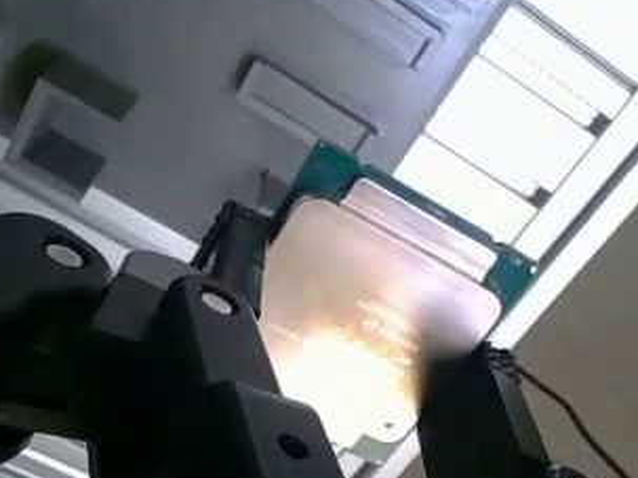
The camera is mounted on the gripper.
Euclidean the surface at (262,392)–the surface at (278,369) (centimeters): 5.8
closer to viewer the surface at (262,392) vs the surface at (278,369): surface at (262,392)
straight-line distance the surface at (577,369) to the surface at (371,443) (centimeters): 130.0
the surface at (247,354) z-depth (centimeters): 10.0
